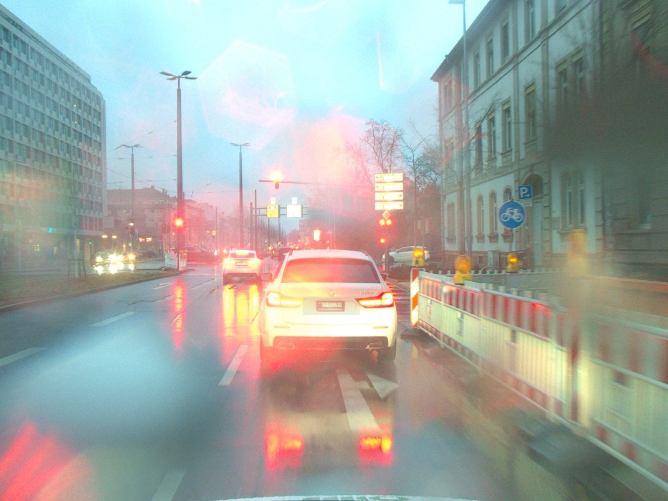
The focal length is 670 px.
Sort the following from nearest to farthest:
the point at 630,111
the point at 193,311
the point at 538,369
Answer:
the point at 538,369
the point at 193,311
the point at 630,111

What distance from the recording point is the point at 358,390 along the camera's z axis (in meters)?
7.89

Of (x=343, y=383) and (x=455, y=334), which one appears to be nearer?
(x=343, y=383)

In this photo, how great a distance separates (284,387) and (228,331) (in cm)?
90

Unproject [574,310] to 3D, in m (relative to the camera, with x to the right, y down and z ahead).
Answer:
(1.89, 0.45, 5.34)

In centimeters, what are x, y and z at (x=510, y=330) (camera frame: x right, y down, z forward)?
(181, 79, 696)

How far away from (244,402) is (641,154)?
51.0 ft

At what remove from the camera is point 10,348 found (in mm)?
9576

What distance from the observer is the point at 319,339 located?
793cm

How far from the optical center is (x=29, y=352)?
964cm

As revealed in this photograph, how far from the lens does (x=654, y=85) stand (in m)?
18.4

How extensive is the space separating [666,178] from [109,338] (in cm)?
1439

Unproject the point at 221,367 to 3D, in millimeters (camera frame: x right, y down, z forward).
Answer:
(-1376, 1351, 8188)

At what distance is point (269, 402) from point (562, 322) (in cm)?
357

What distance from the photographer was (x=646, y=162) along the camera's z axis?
1920cm

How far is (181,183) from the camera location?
44018 mm

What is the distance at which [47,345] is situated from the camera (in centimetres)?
1033

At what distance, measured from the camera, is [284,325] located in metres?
7.93

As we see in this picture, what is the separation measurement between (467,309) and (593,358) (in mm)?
3708

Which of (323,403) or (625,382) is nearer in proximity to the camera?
(625,382)

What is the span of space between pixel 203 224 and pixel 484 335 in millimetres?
68338

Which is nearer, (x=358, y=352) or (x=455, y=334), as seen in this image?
(x=358, y=352)

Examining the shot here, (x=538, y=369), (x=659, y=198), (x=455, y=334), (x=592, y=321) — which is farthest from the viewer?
(x=659, y=198)
